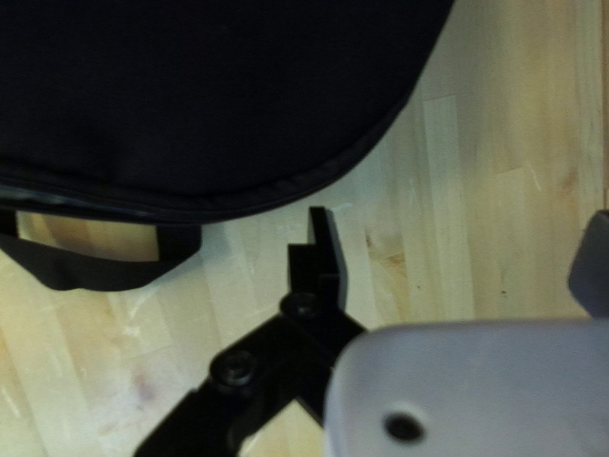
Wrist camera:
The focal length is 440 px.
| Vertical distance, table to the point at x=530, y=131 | 0.0cm |
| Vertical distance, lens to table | 26.1cm |
